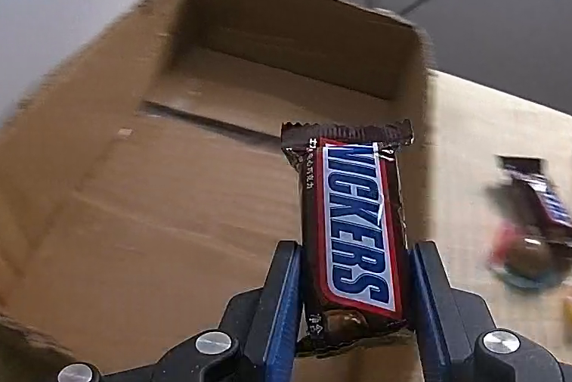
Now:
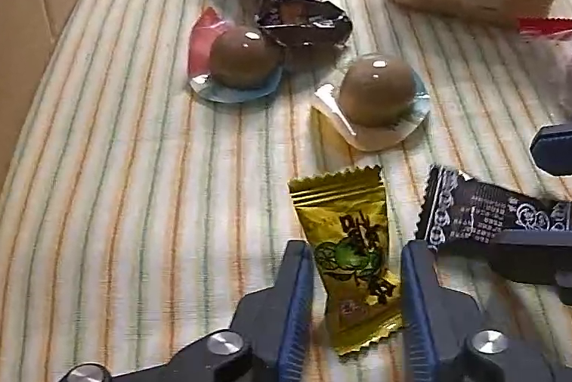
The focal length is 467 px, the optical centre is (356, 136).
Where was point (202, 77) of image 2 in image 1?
[502, 263]
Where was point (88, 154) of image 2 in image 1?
hidden
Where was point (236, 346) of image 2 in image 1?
on the gripper
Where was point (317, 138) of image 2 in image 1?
[564, 321]
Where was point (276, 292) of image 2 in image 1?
on the gripper
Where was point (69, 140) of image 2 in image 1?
hidden
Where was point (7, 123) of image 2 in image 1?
hidden
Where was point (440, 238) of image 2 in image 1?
out of view
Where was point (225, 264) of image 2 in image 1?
out of view
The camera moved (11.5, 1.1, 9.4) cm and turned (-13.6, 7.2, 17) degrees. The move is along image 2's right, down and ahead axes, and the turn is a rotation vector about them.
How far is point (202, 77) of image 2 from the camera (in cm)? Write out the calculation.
Match in image 1: (502, 263)
Lens distortion: too large to triangulate
Depth by eye ~ 16.6 cm
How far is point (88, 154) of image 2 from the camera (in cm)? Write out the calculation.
Match in image 1: hidden, so can't triangulate
Depth by eye ~ 14.1 cm
